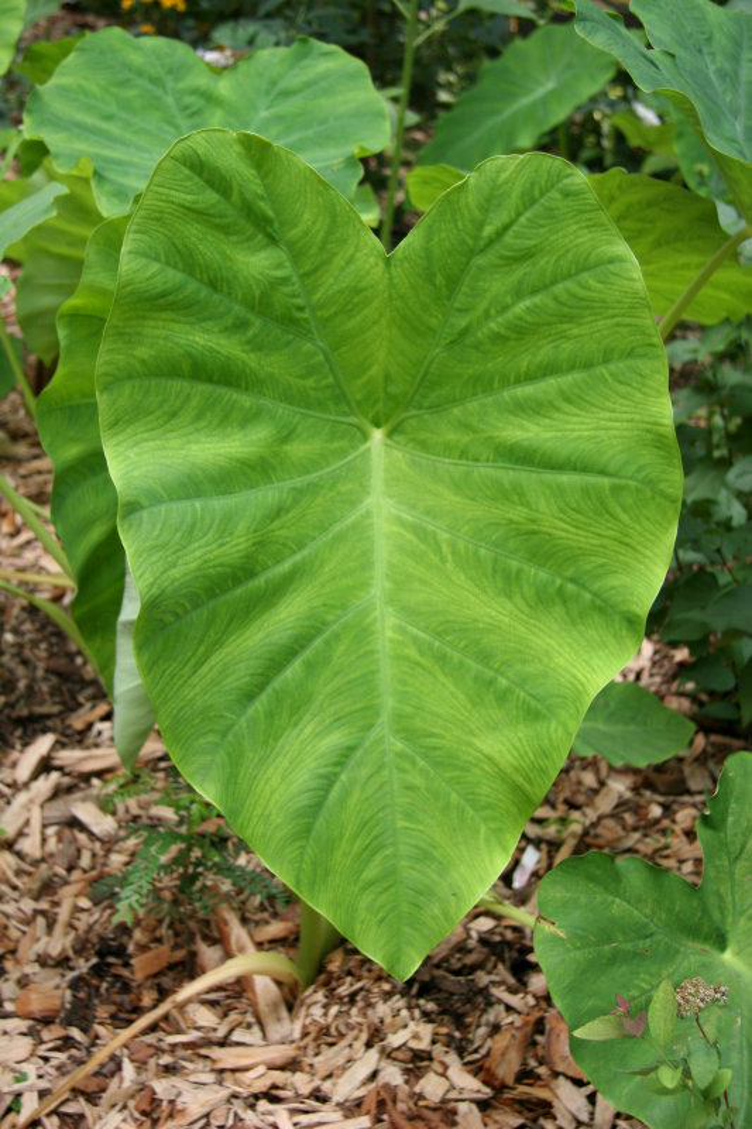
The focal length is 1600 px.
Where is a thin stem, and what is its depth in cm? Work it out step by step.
Pixel: (518, 915)
Endpoints: (480, 899), (566, 934)
Span in pixels = √((566 - 480)² + (934 - 899)²) = 93 px
Real span ≈ 5.7 cm
Depth = focal length · real span / span in pixels = 1600 · 5.7 / 93 = 98.1 cm
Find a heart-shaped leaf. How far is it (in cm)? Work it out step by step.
Pixel: (380, 511)
Endpoints: (344, 201), (401, 970)
Span in pixels = √((401 - 344)² + (970 - 201)²) = 771 px
Real span ≈ 40.6 cm
Depth = focal length · real span / span in pixels = 1600 · 40.6 / 771 = 84.3 cm
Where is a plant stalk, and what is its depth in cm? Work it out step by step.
Pixel: (701, 281)
Endpoints: (660, 336), (747, 226)
Span in pixels = √((747 - 660)² + (336 - 226)²) = 140 px
Real span ≈ 8.6 cm
Depth = focal length · real span / span in pixels = 1600 · 8.6 / 140 = 98.3 cm
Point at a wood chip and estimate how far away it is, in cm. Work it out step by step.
Pixel: (251, 1056)
Endpoints: (199, 1053), (298, 1053)
Span in pixels = 298 - 199 = 99 px
Real span ≈ 6.2 cm
Depth = focal length · real span / span in pixels = 1600 · 6.2 / 99 = 100.2 cm
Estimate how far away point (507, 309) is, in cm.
85.8
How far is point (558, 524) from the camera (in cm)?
85.2
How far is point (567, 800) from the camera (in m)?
1.197
